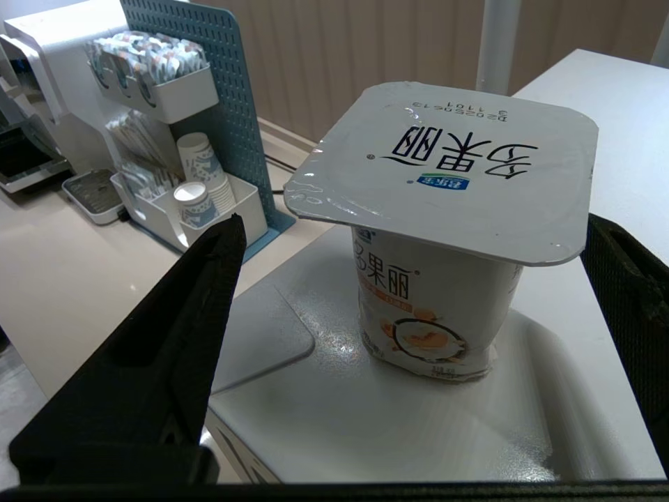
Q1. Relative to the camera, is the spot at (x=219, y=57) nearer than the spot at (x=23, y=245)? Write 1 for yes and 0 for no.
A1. 1

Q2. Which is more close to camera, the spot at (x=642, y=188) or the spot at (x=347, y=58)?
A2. The spot at (x=642, y=188).

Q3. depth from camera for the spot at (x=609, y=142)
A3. ~20.9 cm.

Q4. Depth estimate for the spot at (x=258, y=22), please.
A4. ~101.9 cm.

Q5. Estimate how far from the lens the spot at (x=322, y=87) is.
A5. ~98.6 cm.

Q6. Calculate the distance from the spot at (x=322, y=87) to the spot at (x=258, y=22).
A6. ~21.1 cm.

